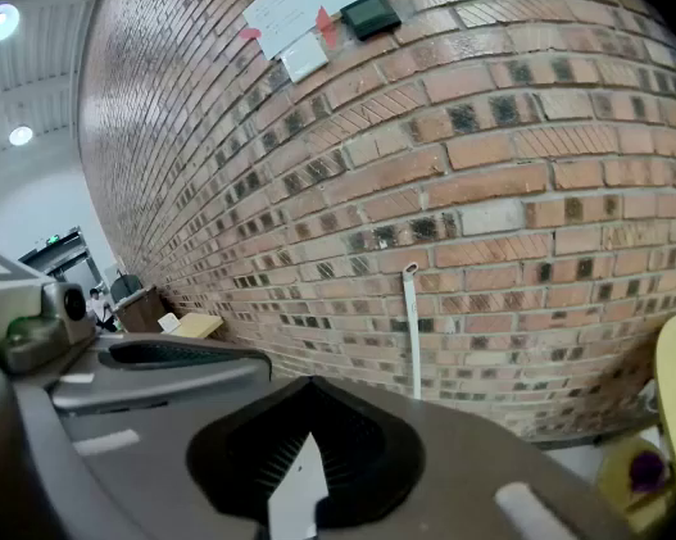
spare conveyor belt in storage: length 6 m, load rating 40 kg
(1) Can you tell if point column 480, row 176 is more than 20 cm away from the camera? Return a boolean.
Solution: True
(2) I'd like to know the distance between point column 187, row 158 and the point at column 412, row 330.
Solution: About 93.1 cm
(3) which one is more distant point column 371, row 271 or point column 261, row 332
Solution: Point column 261, row 332
(4) Could you estimate how far the point at column 412, row 330 is from the camera?
Solution: About 48.0 cm
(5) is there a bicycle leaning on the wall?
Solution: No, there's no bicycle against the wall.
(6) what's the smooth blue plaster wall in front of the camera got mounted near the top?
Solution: the wall is brick, not blue plaster
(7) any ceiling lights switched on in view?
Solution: yes, at upper left
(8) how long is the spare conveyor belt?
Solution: The spare conveyor belt is 6 m long.
